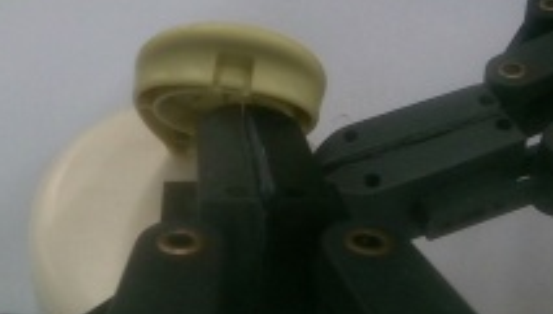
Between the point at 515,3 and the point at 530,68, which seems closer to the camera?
the point at 530,68

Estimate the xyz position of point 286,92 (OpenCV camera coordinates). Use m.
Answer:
(0.001, -0.011, 0.094)

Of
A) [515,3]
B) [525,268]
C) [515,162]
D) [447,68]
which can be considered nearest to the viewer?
[515,162]

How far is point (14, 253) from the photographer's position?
0.232m

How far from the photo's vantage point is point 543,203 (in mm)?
118

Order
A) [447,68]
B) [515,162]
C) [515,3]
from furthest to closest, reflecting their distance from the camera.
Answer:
[515,3] → [447,68] → [515,162]

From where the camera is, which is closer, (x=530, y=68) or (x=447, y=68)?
(x=530, y=68)

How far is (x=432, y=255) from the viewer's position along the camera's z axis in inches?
10.77

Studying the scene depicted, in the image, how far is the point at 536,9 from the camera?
131 millimetres

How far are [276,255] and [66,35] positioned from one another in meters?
0.295

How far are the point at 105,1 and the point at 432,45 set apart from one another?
0.701ft

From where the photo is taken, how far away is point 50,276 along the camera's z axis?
104mm

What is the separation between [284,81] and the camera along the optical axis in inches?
3.69

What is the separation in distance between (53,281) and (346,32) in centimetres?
30.2

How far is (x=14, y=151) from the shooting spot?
26.4 centimetres

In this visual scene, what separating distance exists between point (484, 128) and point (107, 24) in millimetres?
278

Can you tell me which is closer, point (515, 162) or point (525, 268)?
point (515, 162)

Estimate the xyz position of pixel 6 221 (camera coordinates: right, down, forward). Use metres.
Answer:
(-0.121, 0.030, 0.240)

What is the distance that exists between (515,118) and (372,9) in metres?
0.288

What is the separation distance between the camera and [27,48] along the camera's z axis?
312mm

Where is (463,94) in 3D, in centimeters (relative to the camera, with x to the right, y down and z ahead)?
(3.6, -1.3, 11.7)

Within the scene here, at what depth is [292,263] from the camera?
7.3 centimetres

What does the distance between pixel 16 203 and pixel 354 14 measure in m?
0.251
